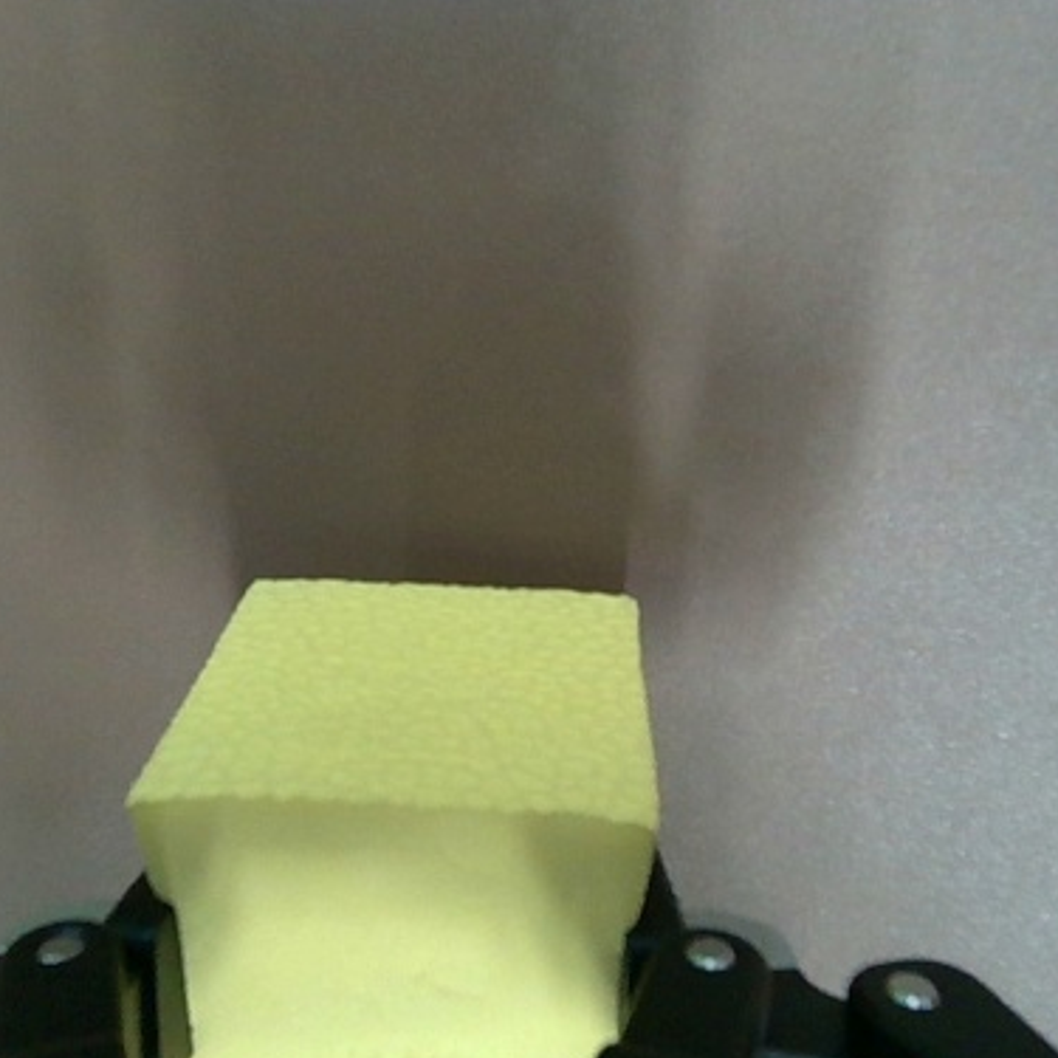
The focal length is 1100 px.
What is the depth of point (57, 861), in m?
0.220
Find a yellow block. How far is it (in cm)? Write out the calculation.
Pixel: (396, 797)
Edges: (148, 861), (650, 861)
Size in pixels = 650 - 148 = 502 px
True size ≈ 5.6 cm
Depth = focal length × true size / size in pixels = 1100 × 5.6 / 502 = 12.3 cm
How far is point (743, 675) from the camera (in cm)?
17.6
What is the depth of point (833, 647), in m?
0.171
